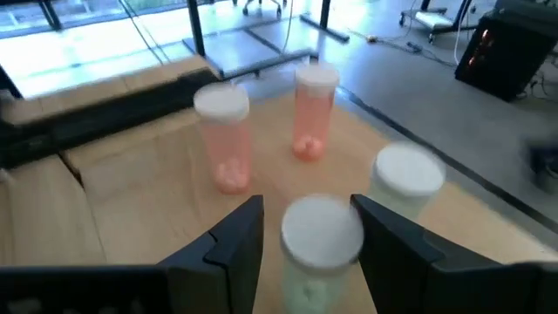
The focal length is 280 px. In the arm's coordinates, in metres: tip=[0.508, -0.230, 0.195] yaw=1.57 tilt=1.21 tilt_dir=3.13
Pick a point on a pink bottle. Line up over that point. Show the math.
Pink bottle: pixel (221, 103)
Where the gripper would land: (303, 267)
Error right in the picture: about -0.041 m
Error up in the picture: about 0.051 m
Picture right, in the arm's axes = (cos(yaw), sin(yaw)) = (cos(1.57), sin(1.57)) = (0.001, 1.000)
Picture up, in the arm's axes = (-sin(yaw), cos(yaw)) = (-1.000, 0.001)
Move = error right * picture right + error up * picture up = -0.041 * (0.001, 1.000) + 0.051 * (-1.000, 0.001) = (-0.051, -0.041) m
New position = tip + move = (0.508, -0.230) + (-0.051, -0.041) = (0.457, -0.271) m
Distance to move = sqrt((-0.051)^2 + (-0.041)^2) = 0.065 m
Lined up already (within 0.02 m)? 0.065 >= 0.02, so no
